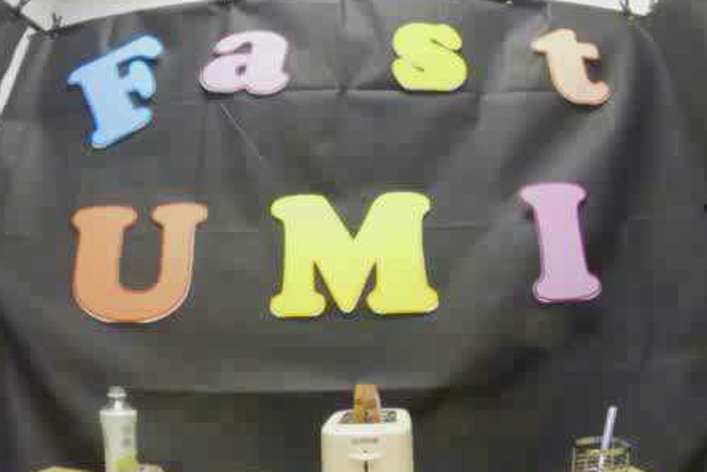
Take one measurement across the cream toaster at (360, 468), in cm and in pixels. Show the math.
Real span ~ 11.8 cm
Edge pixels: (323, 468), (413, 468)
Apparent span = 413 - 323 = 90 px
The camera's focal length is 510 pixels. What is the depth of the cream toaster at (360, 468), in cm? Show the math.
Distance = focal length * real span / apparent span = 510 * 11.8 / 90 = 66.9 cm
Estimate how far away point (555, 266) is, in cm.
102.5
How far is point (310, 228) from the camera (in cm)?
105.4
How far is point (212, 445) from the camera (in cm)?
94.3
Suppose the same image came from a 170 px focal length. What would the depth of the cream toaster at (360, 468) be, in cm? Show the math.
Distance = focal length * real span / apparent span = 170 * 11.8 / 90 = 22.3 cm
